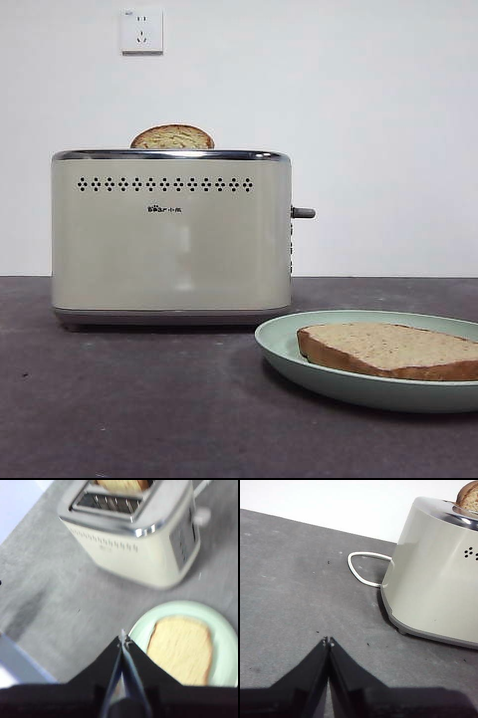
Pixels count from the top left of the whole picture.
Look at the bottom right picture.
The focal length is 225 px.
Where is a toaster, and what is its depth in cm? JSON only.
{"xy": [438, 579], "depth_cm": 28.4}
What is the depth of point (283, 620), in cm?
32.1
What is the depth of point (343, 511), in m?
0.72
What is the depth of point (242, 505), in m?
0.71
